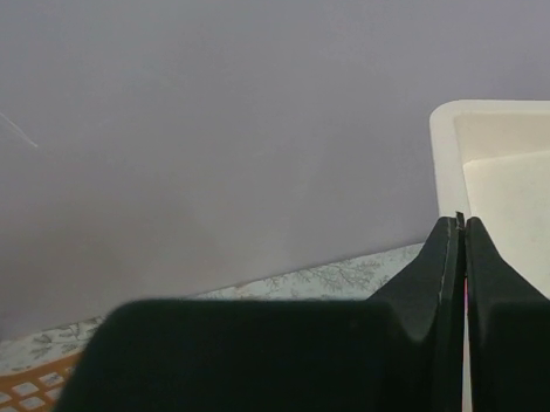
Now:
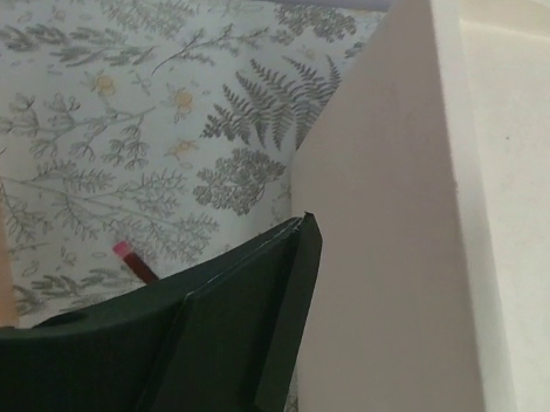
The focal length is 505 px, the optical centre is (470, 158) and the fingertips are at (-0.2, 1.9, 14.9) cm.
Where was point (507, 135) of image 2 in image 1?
out of view
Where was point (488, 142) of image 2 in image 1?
[531, 241]
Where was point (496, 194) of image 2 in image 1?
[544, 284]
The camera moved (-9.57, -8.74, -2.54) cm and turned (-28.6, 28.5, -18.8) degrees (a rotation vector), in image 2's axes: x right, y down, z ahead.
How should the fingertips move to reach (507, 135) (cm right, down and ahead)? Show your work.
In image 1: out of view, so can't triangulate
Depth ≈ 26.2 cm
Right of the camera = (x − centre x) × depth ÷ focal length = (507 − 470) × 26.2 ÷ 505 = 1.9 cm
Down from the camera = (y − centre y) × depth ÷ focal length = (135 − 158) × 26.2 ÷ 505 = -1.2 cm
From the fingertips = (right, down, depth) − fingertips = (1.9, -1.2, 26.2) − (-0.2, 1.9, 14.9) = (2.1, -3.1, 11.3) cm
Between the fingers? no
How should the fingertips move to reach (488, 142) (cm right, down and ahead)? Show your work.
In image 1: (531, 241)
Lens distortion: small
Without the rotation = (531, 241) rotated by (28.6, -28.5, 18.8) degrees = (278, -52)
Parallax in x = 278 − 488 = -210 px
Pixels from centre = 278 − 470 = -192 px
Depth = (focal length × move right − pixels from centre × move ahead) ÷ parallax = (505 × (-9.57) − (-192) × (-2.54)) ÷ (-210) = (-4832.85 − 487.68) ÷ (-210) = -5320.53 ÷ (-210) = 25.3 cm
Right of the camera = (x − centre x) × depth ÷ focal length = (488 − 470) × 25.3 ÷ 505 = 0.9 cm
Down from the camera = (y − centre y) × depth ÷ focal length = (142 − 158) × 25.3 ÷ 505 = -0.8 cm
From the fingertips = (right, down, depth) − fingertips = (0.9, -0.8, 25.3) − (-0.2, 1.9, 14.9) = (1.1, -2.7, 10.4) cm
Between the fingers? no
